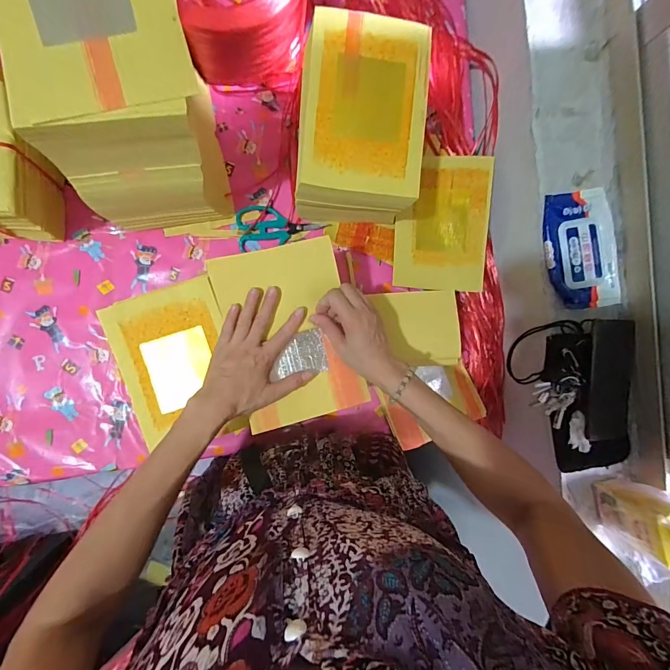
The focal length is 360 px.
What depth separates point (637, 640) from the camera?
206 mm

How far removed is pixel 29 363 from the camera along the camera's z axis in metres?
0.556

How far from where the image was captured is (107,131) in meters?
0.369

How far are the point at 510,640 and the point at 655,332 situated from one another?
0.476 m

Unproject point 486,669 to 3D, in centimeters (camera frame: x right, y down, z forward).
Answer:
(7.5, 16.5, 17.6)

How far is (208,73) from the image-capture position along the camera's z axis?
0.588m

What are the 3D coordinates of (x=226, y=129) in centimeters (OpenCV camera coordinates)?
(-18.2, -34.5, 59.9)

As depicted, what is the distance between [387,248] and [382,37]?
284 mm

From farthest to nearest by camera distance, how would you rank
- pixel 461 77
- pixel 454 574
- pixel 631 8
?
pixel 461 77, pixel 631 8, pixel 454 574

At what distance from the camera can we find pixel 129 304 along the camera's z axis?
19.99 inches

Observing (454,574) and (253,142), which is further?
(253,142)

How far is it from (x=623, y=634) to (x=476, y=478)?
0.597 feet

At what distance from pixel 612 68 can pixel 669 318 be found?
36.8cm

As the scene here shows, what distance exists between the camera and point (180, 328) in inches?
20.61

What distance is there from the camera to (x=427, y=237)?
63.1 centimetres

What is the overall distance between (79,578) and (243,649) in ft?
0.632

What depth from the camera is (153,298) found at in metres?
0.510

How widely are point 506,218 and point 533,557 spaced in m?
0.503

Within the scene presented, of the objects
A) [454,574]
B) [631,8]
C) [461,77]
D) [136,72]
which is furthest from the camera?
[461,77]

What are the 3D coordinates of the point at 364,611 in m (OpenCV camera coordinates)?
(0.017, 0.161, 0.208)

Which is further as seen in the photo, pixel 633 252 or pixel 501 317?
pixel 501 317

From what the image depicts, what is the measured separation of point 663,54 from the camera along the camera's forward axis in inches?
17.95
